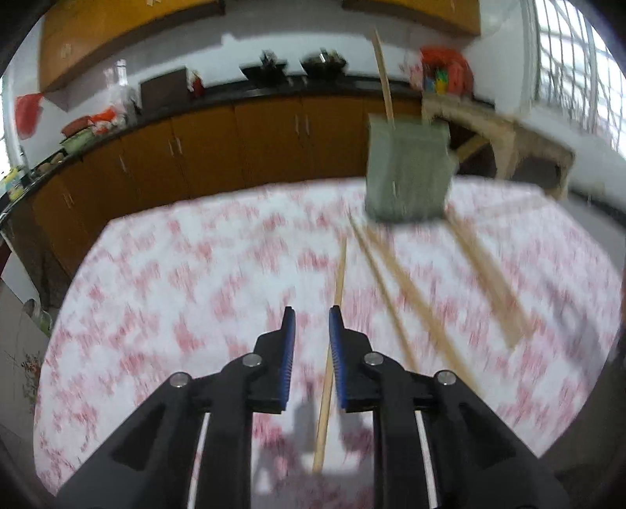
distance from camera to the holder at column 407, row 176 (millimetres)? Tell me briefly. Roughly 286 millimeters.
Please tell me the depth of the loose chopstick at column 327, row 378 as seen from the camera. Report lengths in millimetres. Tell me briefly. Maybe 182 millimeters.
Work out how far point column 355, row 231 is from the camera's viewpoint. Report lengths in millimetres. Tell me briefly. 332 millimeters or so.
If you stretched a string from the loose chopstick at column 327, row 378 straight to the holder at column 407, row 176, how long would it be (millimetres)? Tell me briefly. 256 millimeters
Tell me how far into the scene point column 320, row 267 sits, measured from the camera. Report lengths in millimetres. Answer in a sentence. The camera is 282 millimeters from point column 320, row 267.
